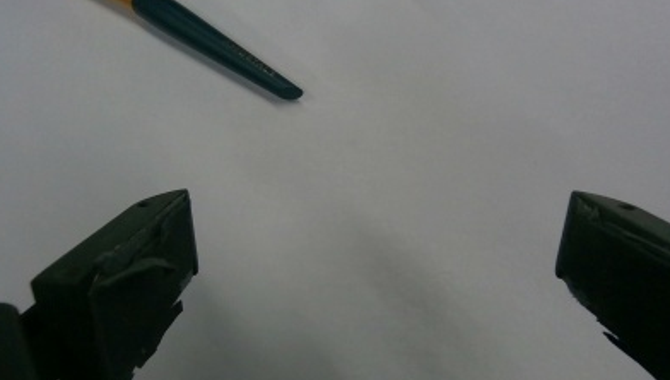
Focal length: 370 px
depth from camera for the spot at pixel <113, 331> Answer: 62 millimeters
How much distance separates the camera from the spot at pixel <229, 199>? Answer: 173 millimeters
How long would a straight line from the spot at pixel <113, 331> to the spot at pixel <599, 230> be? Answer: 93 millimeters
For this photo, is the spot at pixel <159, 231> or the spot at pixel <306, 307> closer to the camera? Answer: the spot at pixel <159, 231>
